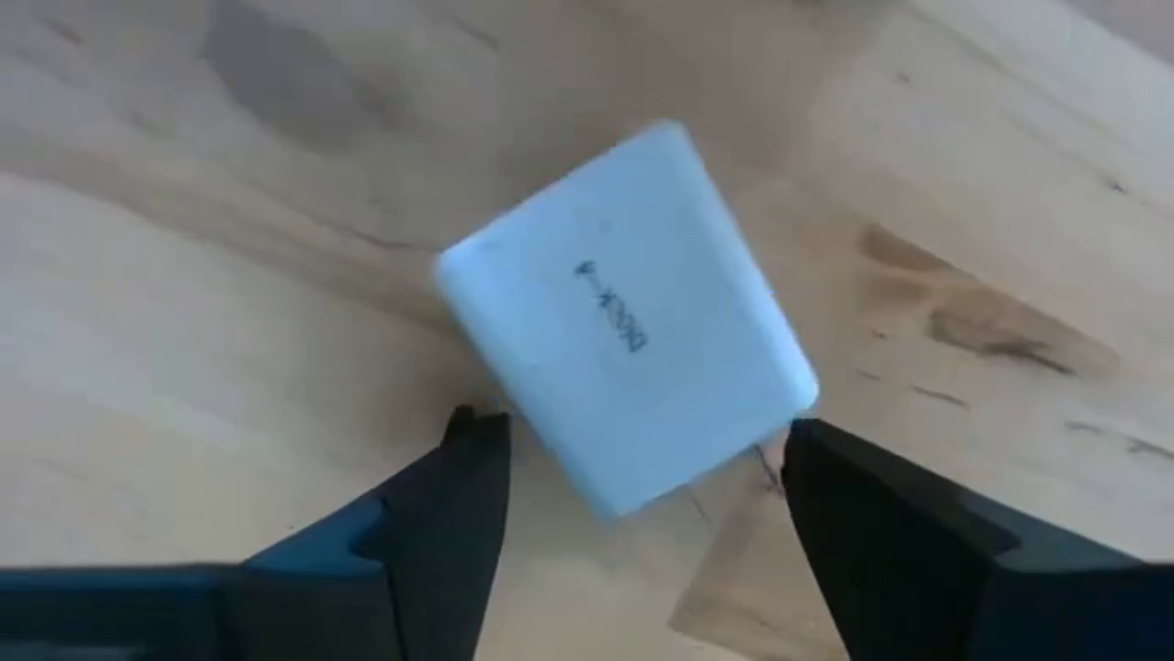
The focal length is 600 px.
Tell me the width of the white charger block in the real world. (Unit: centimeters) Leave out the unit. 3.8
